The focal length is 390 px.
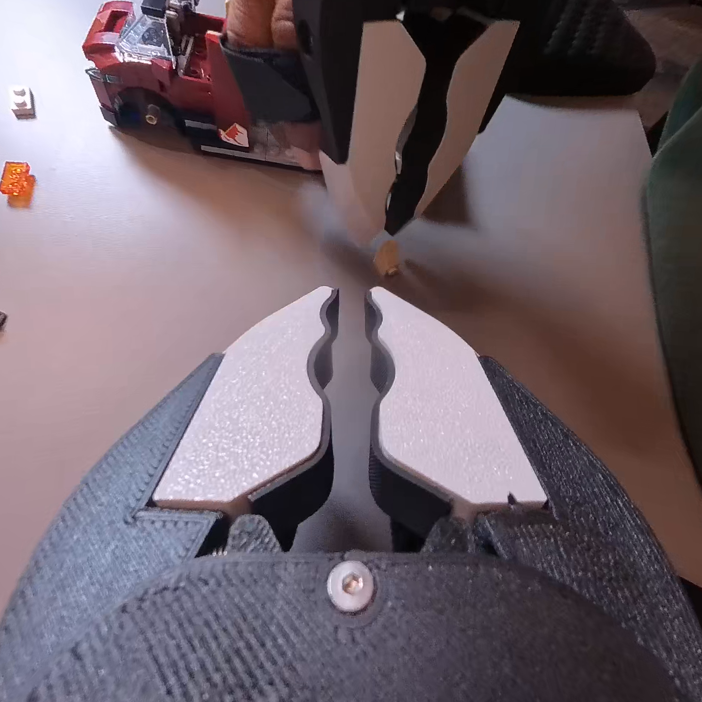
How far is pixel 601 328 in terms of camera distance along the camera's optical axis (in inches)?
8.31

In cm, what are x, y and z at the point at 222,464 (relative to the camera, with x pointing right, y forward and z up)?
(-2.3, 7.1, -2.0)

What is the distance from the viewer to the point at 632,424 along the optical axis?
7.64 inches

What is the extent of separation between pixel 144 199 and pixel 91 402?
0.315ft

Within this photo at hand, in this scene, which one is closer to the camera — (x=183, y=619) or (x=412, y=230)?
(x=183, y=619)

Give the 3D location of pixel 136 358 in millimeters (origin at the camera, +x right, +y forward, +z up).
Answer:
(-85, 156, -2)

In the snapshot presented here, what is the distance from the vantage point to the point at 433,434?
3.03 inches

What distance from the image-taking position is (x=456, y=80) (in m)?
0.13

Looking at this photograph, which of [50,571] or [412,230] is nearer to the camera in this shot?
[50,571]

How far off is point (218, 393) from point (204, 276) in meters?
0.10

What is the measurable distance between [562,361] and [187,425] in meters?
0.18

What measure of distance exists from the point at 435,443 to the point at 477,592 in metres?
0.03

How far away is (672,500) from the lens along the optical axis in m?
0.18

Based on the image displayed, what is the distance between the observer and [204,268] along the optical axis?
0.17m

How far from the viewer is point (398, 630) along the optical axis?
49mm

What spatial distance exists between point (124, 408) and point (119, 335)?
0.099ft

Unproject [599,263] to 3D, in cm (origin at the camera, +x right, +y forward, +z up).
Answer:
(14.8, 22.8, 5.4)

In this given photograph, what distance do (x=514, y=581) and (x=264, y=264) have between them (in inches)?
6.26

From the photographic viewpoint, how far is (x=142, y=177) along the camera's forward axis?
0.601ft

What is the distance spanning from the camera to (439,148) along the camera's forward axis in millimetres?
147
